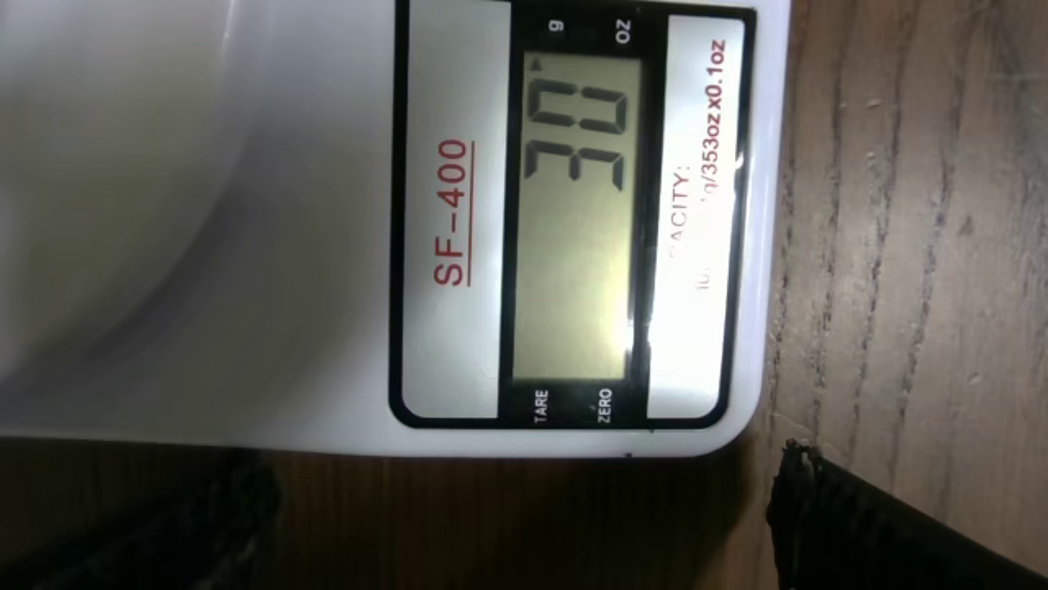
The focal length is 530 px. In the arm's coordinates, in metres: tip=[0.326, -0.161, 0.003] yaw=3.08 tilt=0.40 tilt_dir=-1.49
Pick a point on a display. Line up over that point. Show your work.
Display: at (577, 213)
Spot straight below the gripper: (525, 461)
Gap right in the picture: about 0.009 m
Gap up in the picture: about 0.048 m
Picture right, in the arm's axes = (cos(yaw), sin(yaw)) = (cos(3.08), sin(3.08)) = (-0.998, 0.062)
Picture up, in the arm's axes = (-sin(yaw), cos(yaw)) = (-0.062, -0.998)
Move = gap right * picture right + gap up * picture up = 0.009 * (-0.998, 0.062) + 0.048 * (-0.062, -0.998) = (-0.012, -0.047) m
Goal = tip + move = (0.326, -0.161) + (-0.012, -0.047) = (0.314, -0.208) m
Distance to move = sqrt((-0.012)^2 + (-0.047)^2) = 0.049 m
Already lined up (within 0.02 m)? 0.049 >= 0.02, so no
